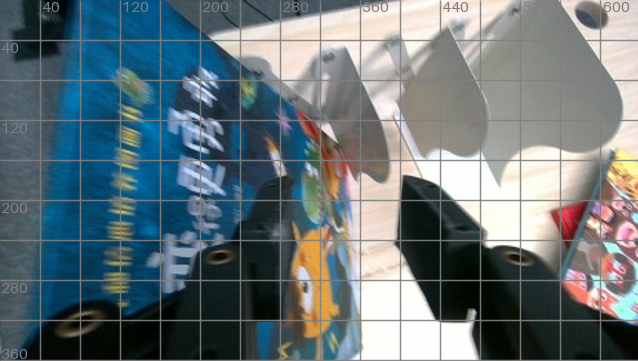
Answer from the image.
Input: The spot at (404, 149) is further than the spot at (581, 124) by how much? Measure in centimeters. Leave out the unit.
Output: 12.8
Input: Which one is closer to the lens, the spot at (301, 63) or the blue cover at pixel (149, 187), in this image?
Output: blue cover at pixel (149, 187)
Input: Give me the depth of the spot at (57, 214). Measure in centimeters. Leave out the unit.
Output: 10.3
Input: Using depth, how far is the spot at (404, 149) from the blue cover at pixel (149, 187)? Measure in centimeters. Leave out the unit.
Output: 31.7
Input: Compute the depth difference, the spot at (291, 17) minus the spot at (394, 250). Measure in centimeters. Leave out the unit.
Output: 85.9
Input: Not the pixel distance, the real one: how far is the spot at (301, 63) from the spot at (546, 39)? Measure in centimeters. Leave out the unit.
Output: 26.1
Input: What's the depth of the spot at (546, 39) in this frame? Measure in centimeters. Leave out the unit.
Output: 27.2
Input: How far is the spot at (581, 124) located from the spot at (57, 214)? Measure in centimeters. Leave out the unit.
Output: 34.9
